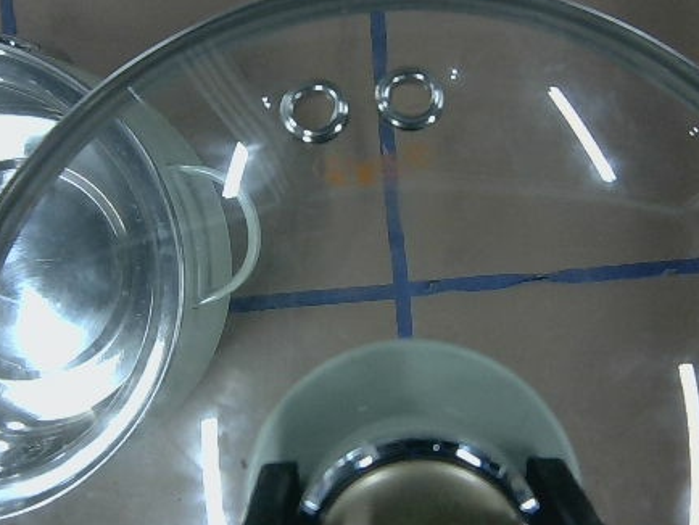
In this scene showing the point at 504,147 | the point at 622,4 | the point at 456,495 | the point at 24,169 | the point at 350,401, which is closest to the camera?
the point at 456,495

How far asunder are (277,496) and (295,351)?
352mm

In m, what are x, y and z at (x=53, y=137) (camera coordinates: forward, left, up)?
(0.191, 0.076, 0.032)

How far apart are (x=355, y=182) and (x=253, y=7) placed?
0.947 ft

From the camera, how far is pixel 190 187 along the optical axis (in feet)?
1.214

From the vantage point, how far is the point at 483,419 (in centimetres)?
15.0

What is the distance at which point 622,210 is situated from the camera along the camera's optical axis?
0.489 m

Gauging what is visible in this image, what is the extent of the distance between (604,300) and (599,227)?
0.048 meters

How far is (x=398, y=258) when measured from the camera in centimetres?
49.2

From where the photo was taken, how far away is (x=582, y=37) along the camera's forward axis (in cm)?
18.6

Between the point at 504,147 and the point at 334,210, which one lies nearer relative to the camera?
the point at 504,147

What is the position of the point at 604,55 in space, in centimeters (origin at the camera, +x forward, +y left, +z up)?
(18.7, -6.5, 5.2)

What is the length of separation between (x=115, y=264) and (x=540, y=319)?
0.272m

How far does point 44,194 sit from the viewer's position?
196mm

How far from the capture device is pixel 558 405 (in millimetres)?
496

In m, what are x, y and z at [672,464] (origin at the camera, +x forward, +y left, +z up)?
(0.497, -0.213, -0.133)

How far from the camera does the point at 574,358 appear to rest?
494 millimetres

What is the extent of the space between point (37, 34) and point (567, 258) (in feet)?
1.238

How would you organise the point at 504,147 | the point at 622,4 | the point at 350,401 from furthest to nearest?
the point at 622,4
the point at 504,147
the point at 350,401

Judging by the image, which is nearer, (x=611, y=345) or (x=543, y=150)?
(x=543, y=150)

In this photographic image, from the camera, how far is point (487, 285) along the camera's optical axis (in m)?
0.492

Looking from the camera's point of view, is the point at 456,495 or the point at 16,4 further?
the point at 16,4

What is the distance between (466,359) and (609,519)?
403 mm
